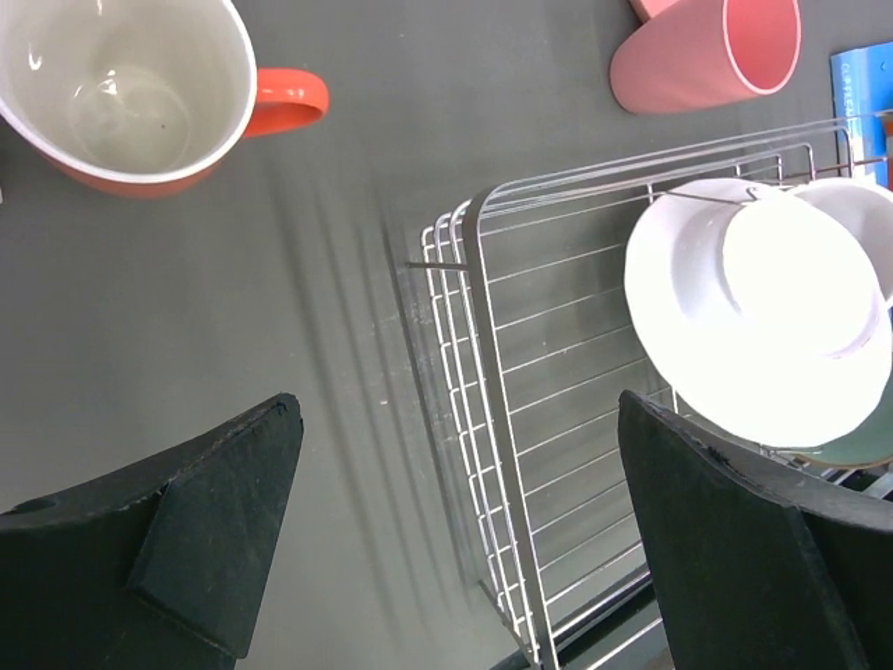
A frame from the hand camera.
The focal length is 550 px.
From the camera's own point of view, is the mug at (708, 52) toward its right or left?
A. left B. right
B.
Would a gripper entering from the left border of the photo reach the mug sooner than one entering from the right border?
A. yes B. no
B.
